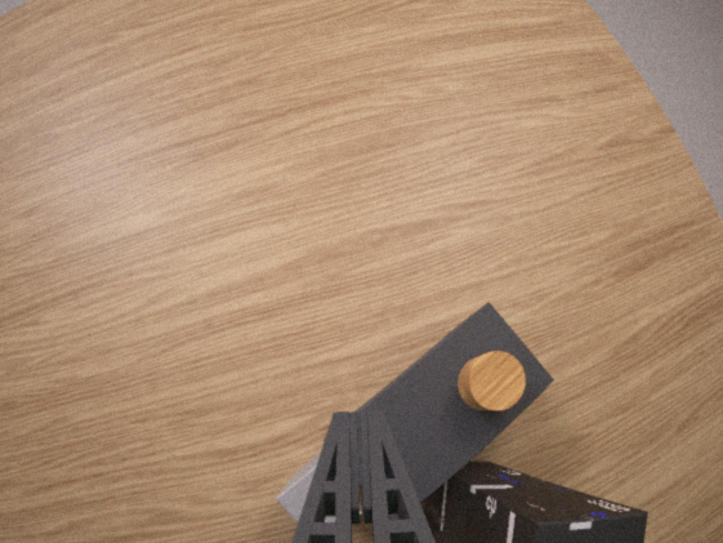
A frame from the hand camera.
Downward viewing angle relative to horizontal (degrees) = 73
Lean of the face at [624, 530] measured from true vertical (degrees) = 90
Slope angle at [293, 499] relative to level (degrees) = 0
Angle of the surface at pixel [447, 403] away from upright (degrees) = 90
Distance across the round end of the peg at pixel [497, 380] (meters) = 0.028
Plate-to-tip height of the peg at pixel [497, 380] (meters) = 0.022
